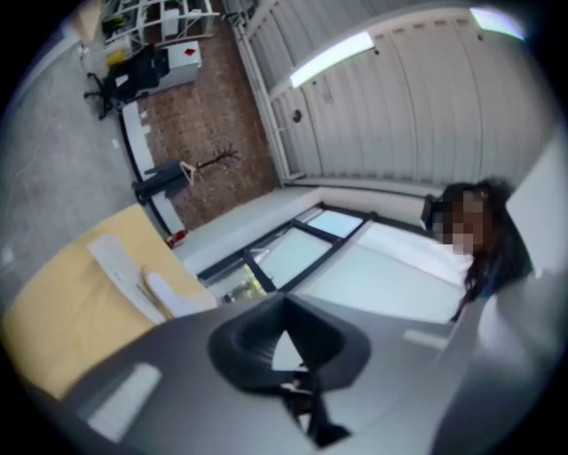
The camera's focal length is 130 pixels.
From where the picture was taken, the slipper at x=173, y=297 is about 0.30 meters away.
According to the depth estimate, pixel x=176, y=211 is 2.02 meters from the camera.
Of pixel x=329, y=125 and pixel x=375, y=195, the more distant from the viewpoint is pixel x=329, y=125.
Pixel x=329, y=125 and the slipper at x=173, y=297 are 2.52 meters apart.
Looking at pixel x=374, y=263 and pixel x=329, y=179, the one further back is pixel x=329, y=179.
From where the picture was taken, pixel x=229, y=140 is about 2.20 meters away.
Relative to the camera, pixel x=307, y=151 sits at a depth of 2.40 meters.
